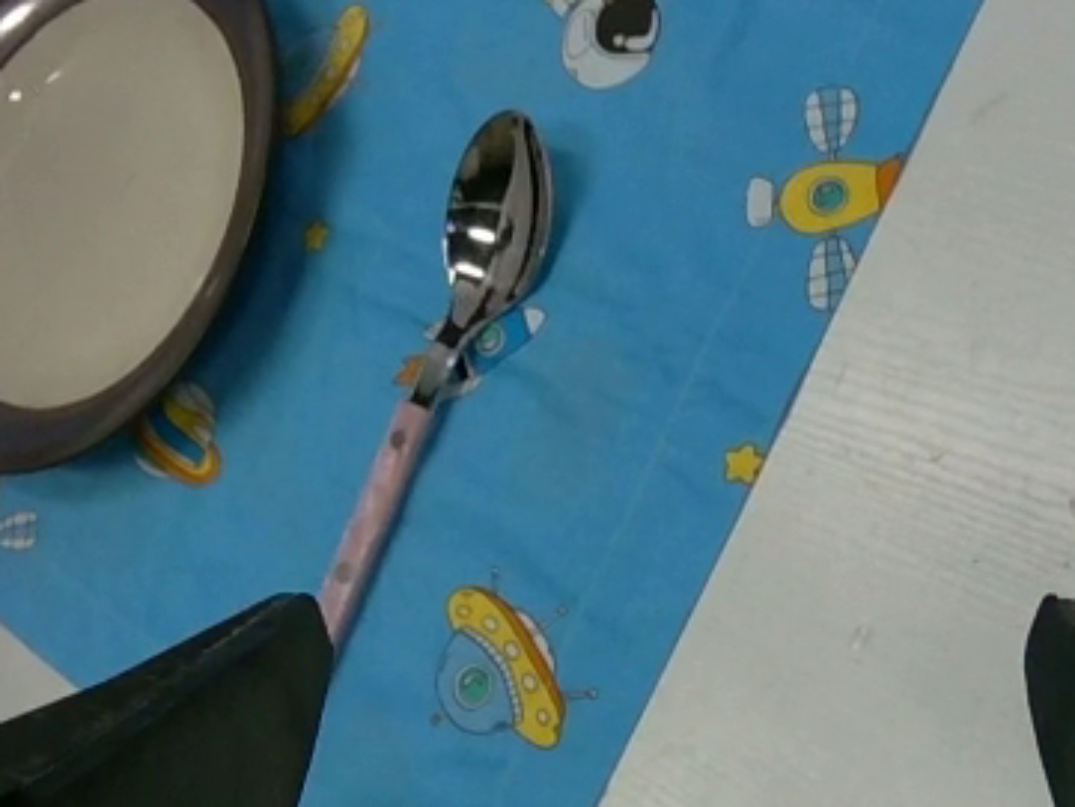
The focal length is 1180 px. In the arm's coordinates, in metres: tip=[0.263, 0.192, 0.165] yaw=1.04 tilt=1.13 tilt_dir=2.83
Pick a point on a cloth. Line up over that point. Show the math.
Cloth: at (722, 19)
Where the gripper would land: (947, 669)
Error right in the image: about -0.058 m
Error up in the image: about 0.198 m
Image right, in the arm's axes = (cos(yaw), sin(yaw)) = (cos(1.04), sin(1.04)) = (0.506, 0.862)
Image up, in the arm's axes = (-sin(yaw), cos(yaw)) = (-0.862, 0.506)
Move = error right * image right + error up * image up = -0.058 * (0.506, 0.862) + 0.198 * (-0.862, 0.506) = (-0.200, 0.050) m
Target = tip + move = (0.263, 0.192) + (-0.200, 0.050) = (0.063, 0.242) m
Distance to move = sqrt((-0.200)^2 + 0.050^2) = 0.206 m
Already lined up (within 0.02 m)? 0.206 >= 0.02, so no
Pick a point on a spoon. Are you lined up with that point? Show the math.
Spoon: at (504, 183)
Where the gripper would land: (947, 669)
Error right in the image: about -0.120 m
Error up in the image: about 0.145 m
Image right, in the arm's axes = (cos(yaw), sin(yaw)) = (cos(1.04), sin(1.04)) = (0.506, 0.862)
Image up, in the arm's axes = (-sin(yaw), cos(yaw)) = (-0.862, 0.506)
Move = error right * image right + error up * image up = -0.120 * (0.506, 0.862) + 0.145 * (-0.862, 0.506) = (-0.186, -0.030) m
Target = tip + move = (0.263, 0.192) + (-0.186, -0.030) = (0.077, 0.162) m
Distance to move = sqrt((-0.186)^2 + (-0.030)^2) = 0.188 m
Lined up (within 0.02 m)? 0.188 >= 0.02, so no
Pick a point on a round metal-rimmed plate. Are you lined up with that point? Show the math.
Round metal-rimmed plate: at (7, 233)
Where the gripper would land: (947, 669)
Error right in the image: about -0.362 m
Error up in the image: about 0.177 m
Image right, in the arm's axes = (cos(yaw), sin(yaw)) = (cos(1.04), sin(1.04)) = (0.506, 0.862)
Image up, in the arm's axes = (-sin(yaw), cos(yaw)) = (-0.862, 0.506)
Move = error right * image right + error up * image up = -0.362 * (0.506, 0.862) + 0.177 * (-0.862, 0.506) = (-0.336, -0.222) m
Target = tip + move = (0.263, 0.192) + (-0.336, -0.222) = (-0.073, -0.030) m
Distance to move = sqrt((-0.336)^2 + (-0.222)^2) = 0.403 m
Lined up (within 0.02 m)? 0.403 >= 0.02, so no
